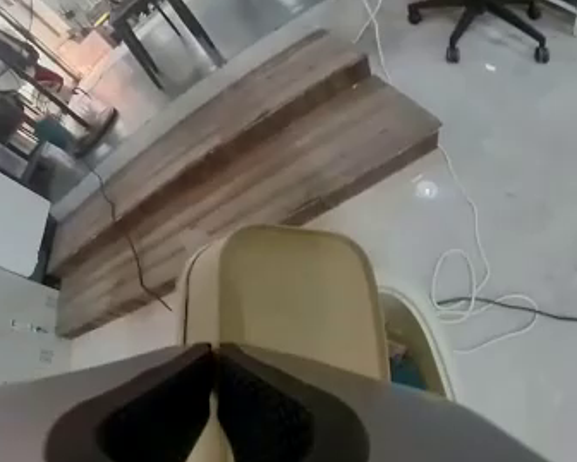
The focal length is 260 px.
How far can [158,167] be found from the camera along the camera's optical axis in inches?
37.77

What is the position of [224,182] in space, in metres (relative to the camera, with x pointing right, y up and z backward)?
(-0.230, 0.177, -0.914)

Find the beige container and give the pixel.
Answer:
(289, 294)

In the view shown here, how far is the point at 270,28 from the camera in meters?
0.942

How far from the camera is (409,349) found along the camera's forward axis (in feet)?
1.701

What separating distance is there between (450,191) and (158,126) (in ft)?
3.808

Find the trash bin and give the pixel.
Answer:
[438, 349]

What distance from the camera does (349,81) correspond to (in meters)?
0.867

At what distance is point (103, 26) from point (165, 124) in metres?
4.079

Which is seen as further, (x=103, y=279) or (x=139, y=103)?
(x=139, y=103)

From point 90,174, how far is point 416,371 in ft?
4.901

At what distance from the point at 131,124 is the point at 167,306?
0.916 meters

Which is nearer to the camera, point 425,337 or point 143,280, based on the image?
point 425,337

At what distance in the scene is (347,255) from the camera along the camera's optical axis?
0.590 ft

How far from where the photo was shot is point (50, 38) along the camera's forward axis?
2433mm

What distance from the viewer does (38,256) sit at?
3.329 ft

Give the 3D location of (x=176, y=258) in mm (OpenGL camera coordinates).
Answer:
(-391, -101, -851)

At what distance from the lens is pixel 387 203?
0.787m

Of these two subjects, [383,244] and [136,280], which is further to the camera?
[136,280]
